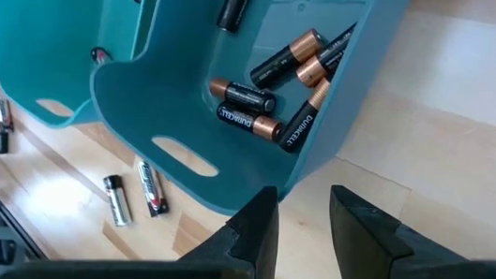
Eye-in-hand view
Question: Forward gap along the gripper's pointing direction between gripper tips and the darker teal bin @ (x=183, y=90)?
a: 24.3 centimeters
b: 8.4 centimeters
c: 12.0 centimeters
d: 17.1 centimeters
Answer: c

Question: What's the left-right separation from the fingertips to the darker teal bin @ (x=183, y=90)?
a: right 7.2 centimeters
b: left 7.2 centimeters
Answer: b

